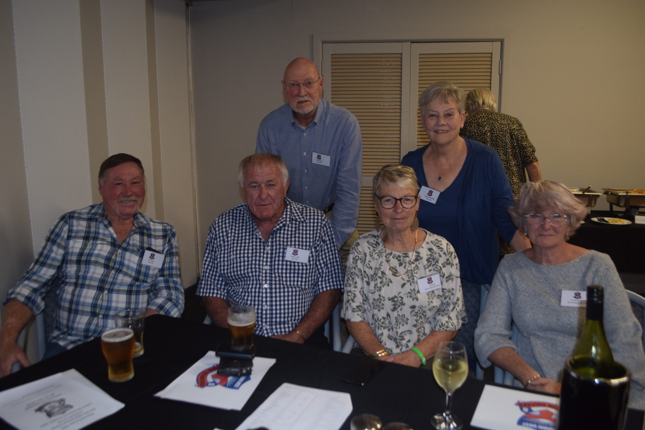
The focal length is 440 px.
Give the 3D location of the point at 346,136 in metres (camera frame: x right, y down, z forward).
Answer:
(0.16, -0.52, 2.94)

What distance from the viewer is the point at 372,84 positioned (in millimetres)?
4913

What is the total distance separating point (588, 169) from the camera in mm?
4798

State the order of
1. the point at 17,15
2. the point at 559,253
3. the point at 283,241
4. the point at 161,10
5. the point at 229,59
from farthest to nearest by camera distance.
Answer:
the point at 229,59, the point at 161,10, the point at 17,15, the point at 283,241, the point at 559,253

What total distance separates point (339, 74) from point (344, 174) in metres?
2.40

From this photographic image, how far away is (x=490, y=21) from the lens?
467 centimetres

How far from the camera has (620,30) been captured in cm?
459

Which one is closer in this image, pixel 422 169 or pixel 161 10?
pixel 422 169

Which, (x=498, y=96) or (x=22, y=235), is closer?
(x=22, y=235)

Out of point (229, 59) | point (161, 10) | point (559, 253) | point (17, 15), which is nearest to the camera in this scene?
point (559, 253)

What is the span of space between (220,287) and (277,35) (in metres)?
3.55

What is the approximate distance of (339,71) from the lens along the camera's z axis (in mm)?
4913

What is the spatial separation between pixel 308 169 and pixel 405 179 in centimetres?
113

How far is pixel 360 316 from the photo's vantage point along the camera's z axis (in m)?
1.97

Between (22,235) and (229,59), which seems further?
(229,59)

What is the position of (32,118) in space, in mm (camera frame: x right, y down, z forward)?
(-1739, -578, 2653)

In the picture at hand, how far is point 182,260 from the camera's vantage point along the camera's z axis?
4.65 meters

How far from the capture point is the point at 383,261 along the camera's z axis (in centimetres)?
199

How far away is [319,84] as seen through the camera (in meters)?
2.92

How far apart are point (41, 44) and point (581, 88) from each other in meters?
4.90

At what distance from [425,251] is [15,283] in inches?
91.0

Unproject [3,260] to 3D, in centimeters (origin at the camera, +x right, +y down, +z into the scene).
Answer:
(-176, 25, 243)

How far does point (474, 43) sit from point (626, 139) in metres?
1.91
